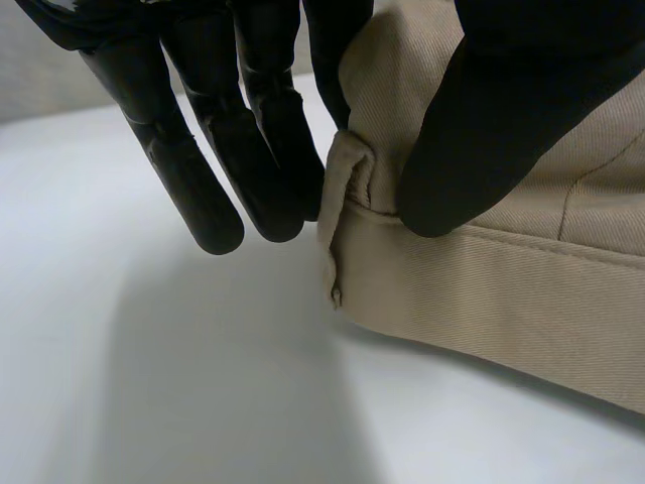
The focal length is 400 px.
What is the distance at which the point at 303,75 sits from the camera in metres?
0.544

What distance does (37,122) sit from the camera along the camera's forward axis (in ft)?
1.518

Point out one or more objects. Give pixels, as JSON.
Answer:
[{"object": "shorts", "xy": [504, 292]}]

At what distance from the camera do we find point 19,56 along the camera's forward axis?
0.467 meters

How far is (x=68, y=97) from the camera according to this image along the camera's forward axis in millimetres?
499

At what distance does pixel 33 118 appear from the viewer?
0.498 meters

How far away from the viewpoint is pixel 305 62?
539 mm
